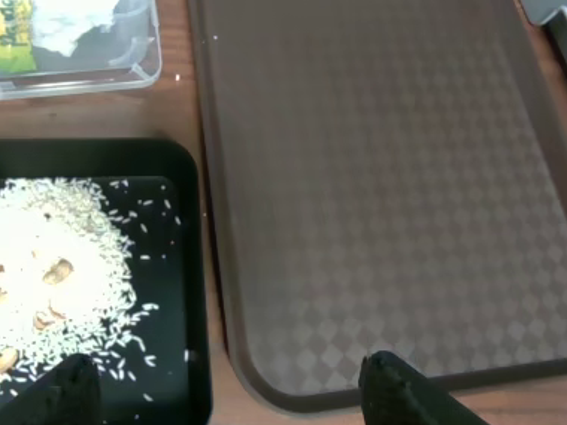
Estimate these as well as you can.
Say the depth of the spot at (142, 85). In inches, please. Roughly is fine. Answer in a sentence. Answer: The spot at (142, 85) sits 14 inches from the camera.
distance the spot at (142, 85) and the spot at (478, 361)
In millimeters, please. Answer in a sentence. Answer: The estimated distance from the spot at (478, 361) to the spot at (142, 85) is 313 millimeters.
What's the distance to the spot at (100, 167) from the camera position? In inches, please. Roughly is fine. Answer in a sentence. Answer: Along the camera's viewing axis, the spot at (100, 167) is 13 inches out.
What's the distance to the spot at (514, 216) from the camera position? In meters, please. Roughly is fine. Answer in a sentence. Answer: The distance from the camera to the spot at (514, 216) is 0.40 meters.
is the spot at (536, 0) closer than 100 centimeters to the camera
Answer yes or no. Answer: Yes
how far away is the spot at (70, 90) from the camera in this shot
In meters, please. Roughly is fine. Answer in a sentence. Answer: The spot at (70, 90) sits 0.34 meters from the camera.
